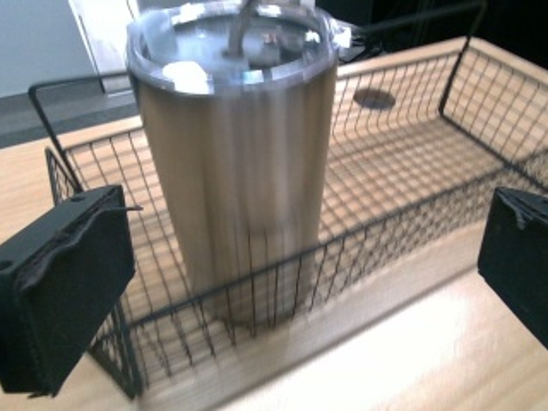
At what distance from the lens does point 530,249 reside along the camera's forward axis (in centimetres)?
7.5

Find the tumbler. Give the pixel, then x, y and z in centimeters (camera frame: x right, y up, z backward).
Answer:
(237, 161), at (-1.4, 1.7, -14.6)

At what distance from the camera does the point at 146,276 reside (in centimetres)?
26.5

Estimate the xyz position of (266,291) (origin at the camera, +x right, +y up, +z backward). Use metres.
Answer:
(-0.004, -0.049, -0.210)

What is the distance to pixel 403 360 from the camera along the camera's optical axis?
0.22m

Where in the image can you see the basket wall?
[331,249]

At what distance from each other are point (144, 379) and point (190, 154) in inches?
5.86

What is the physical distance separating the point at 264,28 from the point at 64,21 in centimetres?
163.0

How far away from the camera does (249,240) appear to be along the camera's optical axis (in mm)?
178

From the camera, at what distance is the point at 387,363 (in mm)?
223

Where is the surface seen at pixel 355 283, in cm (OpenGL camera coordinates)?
(5.7, -5.5, -26.1)

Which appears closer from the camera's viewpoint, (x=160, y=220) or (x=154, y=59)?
(x=154, y=59)

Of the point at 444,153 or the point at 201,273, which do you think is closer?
the point at 201,273

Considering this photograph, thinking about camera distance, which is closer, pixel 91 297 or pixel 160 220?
pixel 91 297

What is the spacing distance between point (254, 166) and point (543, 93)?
0.46m

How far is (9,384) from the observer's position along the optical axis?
60 mm

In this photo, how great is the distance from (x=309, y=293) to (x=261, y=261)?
7.5cm

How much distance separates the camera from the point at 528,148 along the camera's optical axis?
0.36m

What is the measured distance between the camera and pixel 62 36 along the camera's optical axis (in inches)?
57.74
